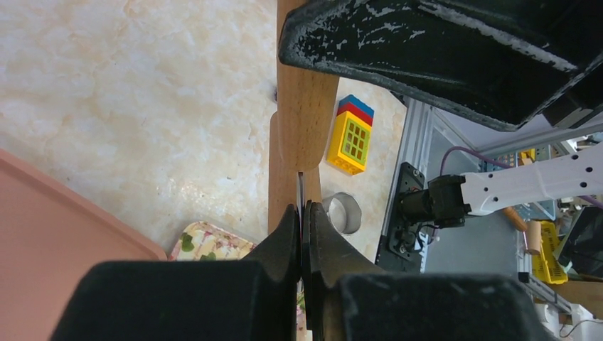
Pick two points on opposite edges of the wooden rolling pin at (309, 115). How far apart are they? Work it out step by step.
Physical span ~ 2.2 cm
Opposite edges: (278, 115), (331, 115)
Span in the image = 331 - 278 = 53 px
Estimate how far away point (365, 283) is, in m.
0.033
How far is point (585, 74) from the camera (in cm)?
8.2
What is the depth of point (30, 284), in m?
0.286
